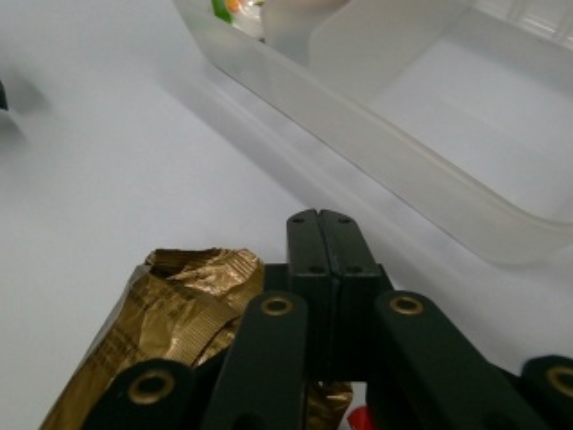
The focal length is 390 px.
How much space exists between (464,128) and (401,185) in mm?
56

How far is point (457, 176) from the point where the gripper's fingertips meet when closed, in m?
0.049

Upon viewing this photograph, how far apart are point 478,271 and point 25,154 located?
249 mm

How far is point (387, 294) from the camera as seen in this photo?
0.247ft

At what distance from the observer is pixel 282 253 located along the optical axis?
0.175 metres

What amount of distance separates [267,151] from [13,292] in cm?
14.3

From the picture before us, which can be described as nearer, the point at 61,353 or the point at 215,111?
the point at 61,353

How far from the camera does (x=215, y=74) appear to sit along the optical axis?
9.12 inches

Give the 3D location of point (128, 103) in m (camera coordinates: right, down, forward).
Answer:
(-0.095, -0.067, 0.233)

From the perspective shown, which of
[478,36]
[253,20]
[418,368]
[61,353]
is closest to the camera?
[418,368]

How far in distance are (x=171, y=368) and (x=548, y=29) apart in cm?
24.3

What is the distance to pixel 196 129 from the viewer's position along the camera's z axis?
0.215 metres

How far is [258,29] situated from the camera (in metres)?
0.192

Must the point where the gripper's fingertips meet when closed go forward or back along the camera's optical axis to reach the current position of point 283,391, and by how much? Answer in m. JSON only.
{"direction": "back", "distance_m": 0.061}

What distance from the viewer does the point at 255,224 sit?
18.3cm

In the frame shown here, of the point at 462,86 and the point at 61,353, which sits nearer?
the point at 61,353

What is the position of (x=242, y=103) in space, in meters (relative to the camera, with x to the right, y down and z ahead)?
(-0.025, -0.063, 0.219)

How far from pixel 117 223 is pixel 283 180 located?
8.7 centimetres

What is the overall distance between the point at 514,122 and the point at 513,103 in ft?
0.040

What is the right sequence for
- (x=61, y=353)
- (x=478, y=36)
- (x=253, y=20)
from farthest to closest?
(x=478, y=36)
(x=253, y=20)
(x=61, y=353)

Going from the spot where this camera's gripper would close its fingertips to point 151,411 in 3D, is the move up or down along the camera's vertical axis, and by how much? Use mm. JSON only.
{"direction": "down", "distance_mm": 19}

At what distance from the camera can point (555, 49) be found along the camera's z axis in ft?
0.659

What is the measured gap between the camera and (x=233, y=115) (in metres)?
0.215

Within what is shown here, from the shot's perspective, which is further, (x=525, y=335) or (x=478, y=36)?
(x=478, y=36)

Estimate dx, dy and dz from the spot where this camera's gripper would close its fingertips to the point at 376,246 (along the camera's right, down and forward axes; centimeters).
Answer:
(3.1, 0.7, 5.7)

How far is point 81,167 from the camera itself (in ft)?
0.708

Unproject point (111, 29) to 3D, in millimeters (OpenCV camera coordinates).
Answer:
(-121, -128, 267)
